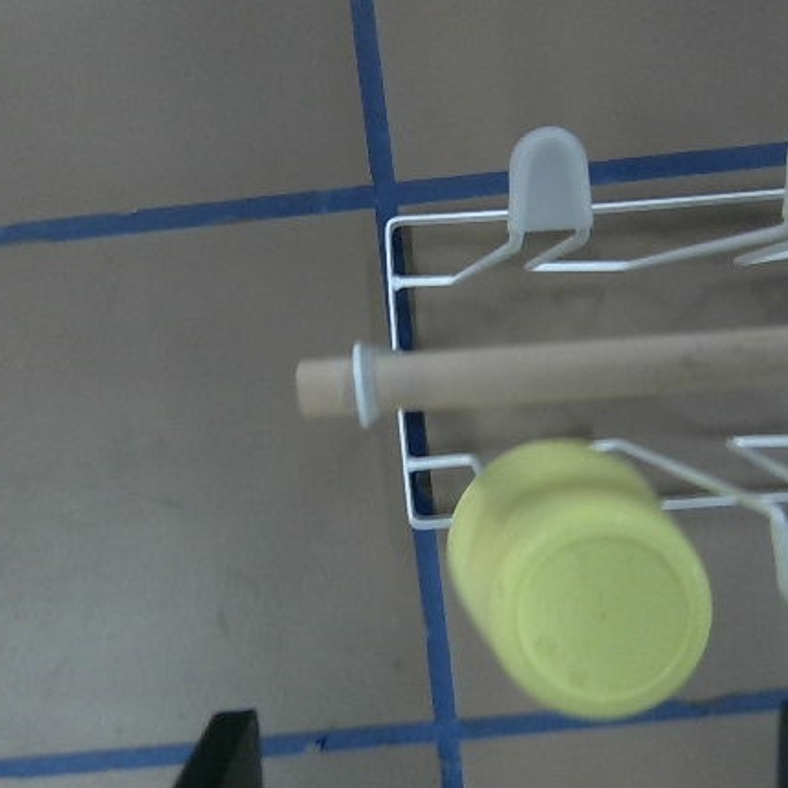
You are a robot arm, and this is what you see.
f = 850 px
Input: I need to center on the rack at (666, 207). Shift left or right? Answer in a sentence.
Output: Aligning the TCP with the rack at (666, 207) requires a shift to the right.
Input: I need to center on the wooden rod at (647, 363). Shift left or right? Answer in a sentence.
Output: Aligning the TCP with the wooden rod at (647, 363) requires a shift to the right.
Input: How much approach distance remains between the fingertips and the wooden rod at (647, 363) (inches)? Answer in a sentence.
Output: The fingertips would draw even with the wooden rod at (647, 363) after a forward move of 1.5 inches.
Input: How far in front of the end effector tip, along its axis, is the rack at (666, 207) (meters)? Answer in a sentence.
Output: The remaining forward travel before the fingers are even with the rack at (666, 207) is 0.217 meters.
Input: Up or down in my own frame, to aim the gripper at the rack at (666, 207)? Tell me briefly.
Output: Go up.
